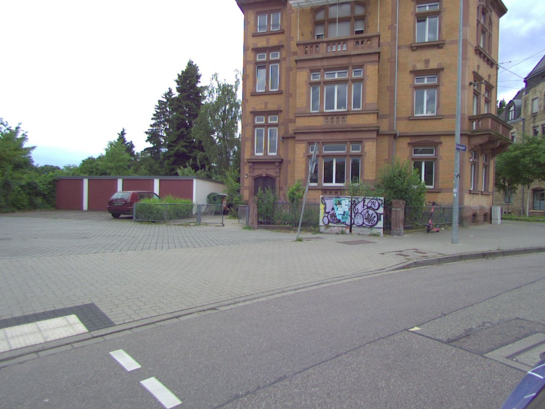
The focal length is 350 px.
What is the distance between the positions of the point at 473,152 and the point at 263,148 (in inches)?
465

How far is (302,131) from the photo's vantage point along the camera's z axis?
60.0 feet

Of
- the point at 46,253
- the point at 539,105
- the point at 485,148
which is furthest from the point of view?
the point at 539,105

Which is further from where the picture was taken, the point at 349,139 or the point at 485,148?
the point at 485,148

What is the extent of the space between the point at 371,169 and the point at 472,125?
5961 mm

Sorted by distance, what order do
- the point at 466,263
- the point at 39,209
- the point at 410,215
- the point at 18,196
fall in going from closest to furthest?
the point at 466,263 < the point at 410,215 < the point at 18,196 < the point at 39,209

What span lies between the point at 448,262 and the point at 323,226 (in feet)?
17.1

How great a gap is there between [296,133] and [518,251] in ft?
36.3

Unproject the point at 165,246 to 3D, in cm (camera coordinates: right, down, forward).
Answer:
(-285, 106, 912)

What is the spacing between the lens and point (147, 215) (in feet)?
53.1

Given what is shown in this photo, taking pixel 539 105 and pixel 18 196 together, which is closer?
pixel 18 196

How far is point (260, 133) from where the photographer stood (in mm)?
23460

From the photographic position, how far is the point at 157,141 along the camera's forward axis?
61225 millimetres

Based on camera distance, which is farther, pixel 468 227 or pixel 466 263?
pixel 468 227

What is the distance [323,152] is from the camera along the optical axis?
59.8 feet

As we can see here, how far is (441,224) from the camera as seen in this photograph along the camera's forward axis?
14.7m

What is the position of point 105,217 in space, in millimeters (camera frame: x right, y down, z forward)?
(-8968, 681, 18334)

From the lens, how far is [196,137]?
39246 millimetres

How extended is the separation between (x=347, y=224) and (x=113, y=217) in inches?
488

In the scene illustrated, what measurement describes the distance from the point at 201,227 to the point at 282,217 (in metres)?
3.46

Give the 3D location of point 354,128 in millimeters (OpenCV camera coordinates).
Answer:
(4095, -3675, 17565)

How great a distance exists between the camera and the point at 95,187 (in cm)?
2369

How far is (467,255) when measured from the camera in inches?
372
